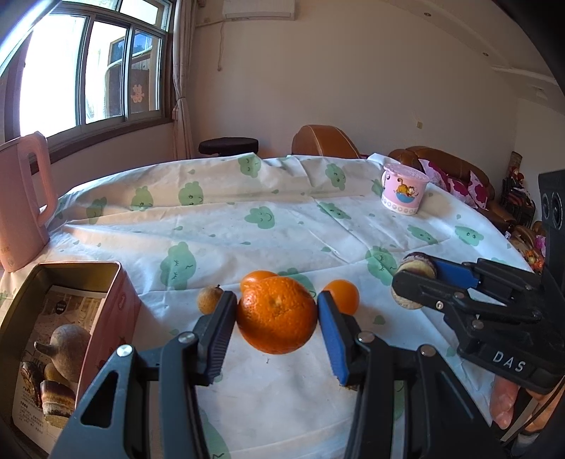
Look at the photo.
If a sonar at the camera pinged, whose echo would come back first, the large orange at column 277, row 318 or the small brown fruit at column 207, row 300? Answer in JSON.
Answer: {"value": "the large orange"}
I want a half-size crop that excludes the part of the open tin at column 122, row 300. Which half do I discard, left or right? Answer in JSON.
Answer: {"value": "left"}
Suppose a radar at the camera lens pinged once. Would the echo off the large orange at column 277, row 318 arrive after the echo off the small brown fruit at column 207, row 300? Answer in JSON.
Answer: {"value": "no"}
To protect a centred gripper from the open tin at column 122, row 300, on which side should a bumper pad go, left or right? Answer in JSON.
Answer: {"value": "left"}
